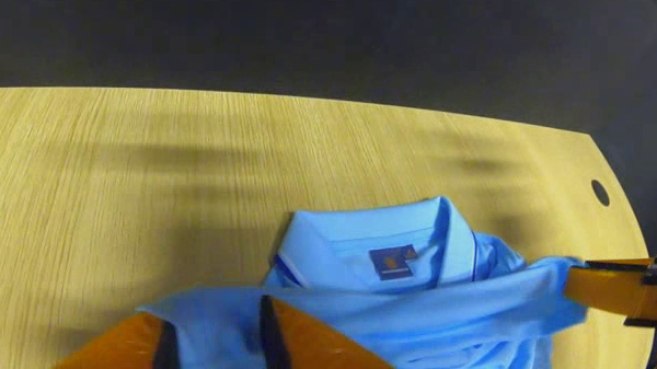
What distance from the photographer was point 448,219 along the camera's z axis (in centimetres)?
31.1

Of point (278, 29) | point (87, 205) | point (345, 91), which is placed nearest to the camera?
point (87, 205)

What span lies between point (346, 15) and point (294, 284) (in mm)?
248

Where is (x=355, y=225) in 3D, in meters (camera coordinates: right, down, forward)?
(0.022, 0.036, 0.280)

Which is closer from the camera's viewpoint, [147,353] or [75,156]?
[147,353]

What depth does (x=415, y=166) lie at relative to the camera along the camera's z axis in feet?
1.166

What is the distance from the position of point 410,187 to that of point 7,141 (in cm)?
38.3

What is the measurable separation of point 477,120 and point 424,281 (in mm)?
289

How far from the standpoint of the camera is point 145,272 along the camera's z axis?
0.204m

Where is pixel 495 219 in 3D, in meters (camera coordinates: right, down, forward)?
(0.183, 0.044, 0.347)

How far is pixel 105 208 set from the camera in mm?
219

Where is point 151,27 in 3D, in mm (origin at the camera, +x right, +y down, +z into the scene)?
(-139, -150, 236)

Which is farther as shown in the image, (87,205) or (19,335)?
(87,205)

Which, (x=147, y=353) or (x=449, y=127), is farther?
(x=449, y=127)

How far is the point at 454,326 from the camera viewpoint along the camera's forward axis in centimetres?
22.9

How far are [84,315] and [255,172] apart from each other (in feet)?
0.606

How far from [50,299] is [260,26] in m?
0.290

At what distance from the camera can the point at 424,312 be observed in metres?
0.221

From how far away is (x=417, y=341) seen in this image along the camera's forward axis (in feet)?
0.710

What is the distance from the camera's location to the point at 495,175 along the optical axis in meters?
0.392

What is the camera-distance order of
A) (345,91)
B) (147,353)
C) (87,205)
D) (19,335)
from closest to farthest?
(147,353)
(19,335)
(87,205)
(345,91)

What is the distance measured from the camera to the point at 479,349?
0.225 m

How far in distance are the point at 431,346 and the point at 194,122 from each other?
0.957 ft
